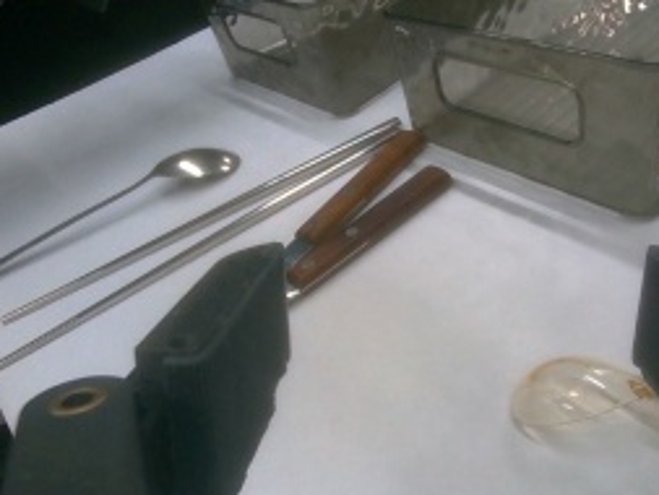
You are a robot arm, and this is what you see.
how far away is point (558, 334) from point (207, 40)
I need it in mm. Answer in a sentence.
Answer:
Going straight from point (207, 40) to point (558, 334) covers 450 millimetres.
how far away is point (545, 368) from point (162, 462)
I need it in mm. Answer in a sentence.
Answer:
Going straight from point (162, 462) to point (545, 368) covers 162 millimetres.
how far away is point (574, 402) from point (574, 478)
I need it in mm. Answer in a sentence.
Answer:
Going straight from point (574, 478) to point (574, 402) covers 27 millimetres.
In this picture, how far from the camera is point (162, 462) in mm? Answer in a sentence.
Answer:
From the viewpoint of this photo, point (162, 462) is 72 millimetres away.
